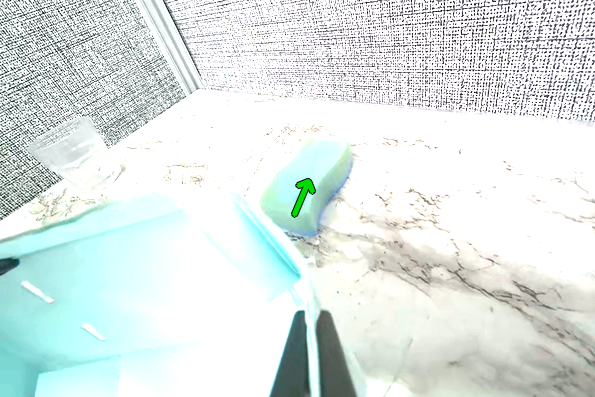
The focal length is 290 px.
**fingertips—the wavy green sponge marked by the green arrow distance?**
19.4cm.

